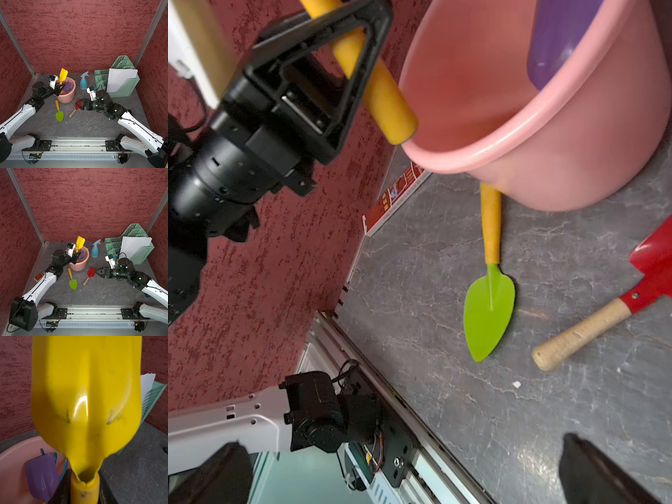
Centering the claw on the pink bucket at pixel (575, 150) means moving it 5.2 inches to the right and 2.0 inches up.
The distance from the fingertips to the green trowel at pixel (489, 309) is 13.2 inches.
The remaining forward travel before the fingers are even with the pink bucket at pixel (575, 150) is 8.2 inches.
